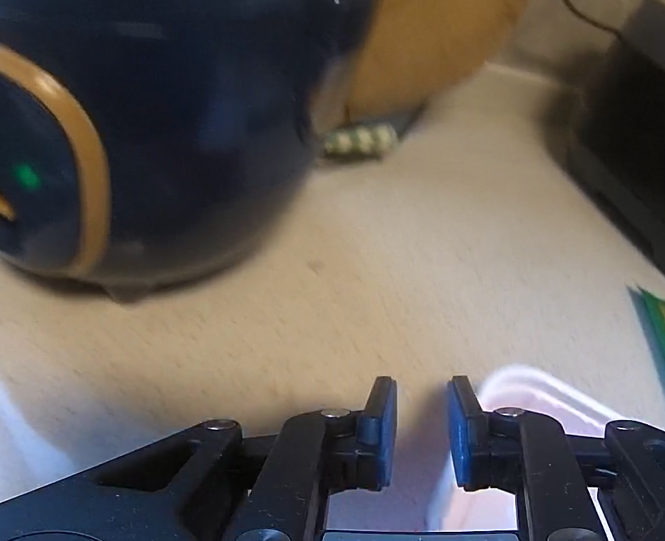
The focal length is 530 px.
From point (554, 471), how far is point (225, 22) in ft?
0.543

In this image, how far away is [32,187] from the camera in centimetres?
17.8

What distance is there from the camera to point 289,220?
1.183 feet

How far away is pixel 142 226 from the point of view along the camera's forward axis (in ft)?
0.677

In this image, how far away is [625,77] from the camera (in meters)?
0.468

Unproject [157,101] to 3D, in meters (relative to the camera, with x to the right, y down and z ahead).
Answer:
(-0.063, -0.058, 0.173)

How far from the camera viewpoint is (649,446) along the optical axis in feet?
0.258

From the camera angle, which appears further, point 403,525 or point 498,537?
point 403,525

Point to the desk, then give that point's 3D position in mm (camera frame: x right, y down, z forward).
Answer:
(416, 254), at (59, -11, 372)

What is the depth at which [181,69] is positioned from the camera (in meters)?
0.169

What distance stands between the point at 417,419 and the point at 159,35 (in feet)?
0.707

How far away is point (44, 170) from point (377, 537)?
172 millimetres

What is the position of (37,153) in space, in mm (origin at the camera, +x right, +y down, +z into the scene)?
(-109, -41, 169)

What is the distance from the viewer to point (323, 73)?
0.209 metres

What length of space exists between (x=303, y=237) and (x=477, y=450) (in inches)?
10.38

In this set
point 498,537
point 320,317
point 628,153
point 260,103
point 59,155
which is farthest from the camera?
point 628,153

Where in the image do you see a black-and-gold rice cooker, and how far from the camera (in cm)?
[133, 111], 17.1 cm

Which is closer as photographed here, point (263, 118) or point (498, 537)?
point (498, 537)

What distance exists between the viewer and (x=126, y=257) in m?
0.217
